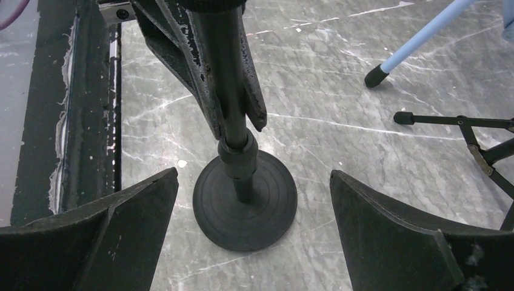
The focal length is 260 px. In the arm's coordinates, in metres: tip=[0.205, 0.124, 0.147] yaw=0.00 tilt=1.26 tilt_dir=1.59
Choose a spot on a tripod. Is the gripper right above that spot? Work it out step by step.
Tripod: pixel (486, 157)
Where the gripper would land: (262, 210)
Gap right in the picture ≈ 0.231 m
Gap up in the picture ≈ 0.051 m
Picture right, in the arm's axes = (cos(yaw), sin(yaw)) = (cos(0.00), sin(0.00)) = (1.000, 0.000)
Picture up, in the arm's axes = (-sin(yaw), cos(yaw)) = (0.000, 1.000)
Move = gap right × picture right + gap up × picture up = 0.231 × (1.000, 0.000) + 0.051 × (0.000, 1.000) = (0.231, 0.051) m
New position = tip + move = (0.205, 0.124) + (0.231, 0.051) = (0.436, 0.175) m
Distance to move = √(0.231² + 0.051²) = 0.237 m
Lined up (within 0.02 m)? 0.237 ≥ 0.02, so no
